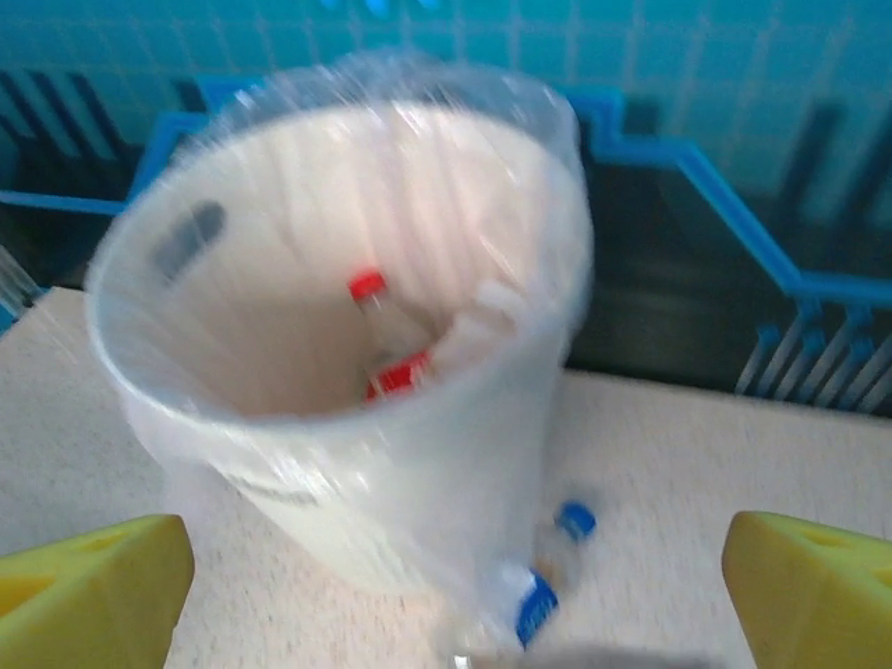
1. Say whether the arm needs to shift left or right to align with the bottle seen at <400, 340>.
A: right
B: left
B
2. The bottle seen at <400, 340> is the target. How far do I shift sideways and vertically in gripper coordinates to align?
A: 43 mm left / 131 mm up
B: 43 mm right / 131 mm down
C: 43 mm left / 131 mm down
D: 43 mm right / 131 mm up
C
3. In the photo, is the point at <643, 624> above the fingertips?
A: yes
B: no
B
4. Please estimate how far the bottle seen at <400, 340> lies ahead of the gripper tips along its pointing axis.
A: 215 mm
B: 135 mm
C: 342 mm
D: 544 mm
C
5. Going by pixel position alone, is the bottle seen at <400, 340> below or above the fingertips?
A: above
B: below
A
